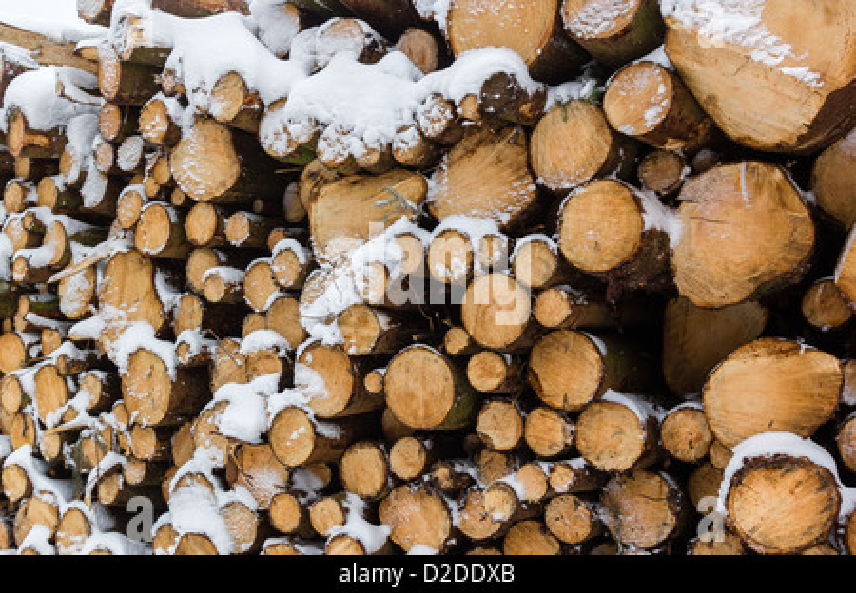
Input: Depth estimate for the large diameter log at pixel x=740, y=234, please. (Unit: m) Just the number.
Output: 2.37
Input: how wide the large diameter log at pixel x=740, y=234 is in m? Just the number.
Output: 0.38
